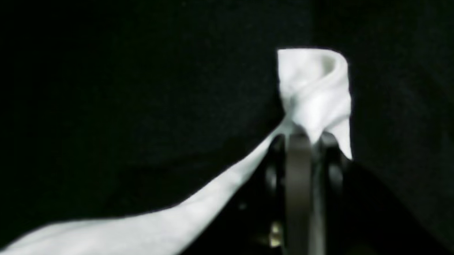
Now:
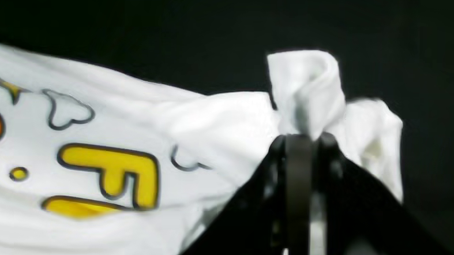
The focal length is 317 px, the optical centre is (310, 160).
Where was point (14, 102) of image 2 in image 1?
out of view
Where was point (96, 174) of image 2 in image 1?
out of view
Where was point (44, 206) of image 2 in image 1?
out of view
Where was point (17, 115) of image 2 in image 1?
out of view
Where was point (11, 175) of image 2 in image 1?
out of view
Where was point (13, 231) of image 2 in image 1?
out of view
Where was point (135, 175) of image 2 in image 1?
out of view
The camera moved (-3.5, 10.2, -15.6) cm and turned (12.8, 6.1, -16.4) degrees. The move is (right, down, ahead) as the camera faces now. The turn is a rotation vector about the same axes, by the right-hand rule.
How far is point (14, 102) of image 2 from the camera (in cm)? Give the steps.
Same point in image 1: out of view, so can't triangulate
Depth by eye ≈ 20.3 cm
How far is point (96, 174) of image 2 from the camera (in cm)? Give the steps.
Same point in image 1: out of view, so can't triangulate
Depth by eye ≈ 20.4 cm
